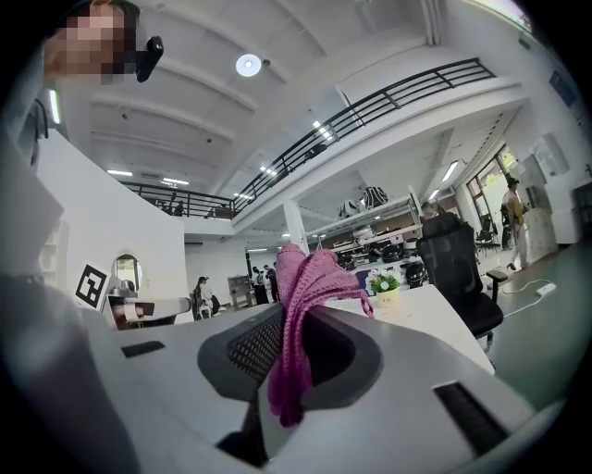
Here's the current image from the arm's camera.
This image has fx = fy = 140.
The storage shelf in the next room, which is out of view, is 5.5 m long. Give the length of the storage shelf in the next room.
5.5 m
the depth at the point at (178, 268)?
175 cm
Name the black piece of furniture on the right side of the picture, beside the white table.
An office chair
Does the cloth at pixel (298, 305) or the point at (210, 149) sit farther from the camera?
The point at (210, 149)
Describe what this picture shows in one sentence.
A fisheye view of a large white indoor workspace with an upper balcony, where a gripper in the foreground holds a bunched pink-purple cloth, with desks, an office chair and people in the background.
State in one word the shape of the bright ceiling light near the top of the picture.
Round
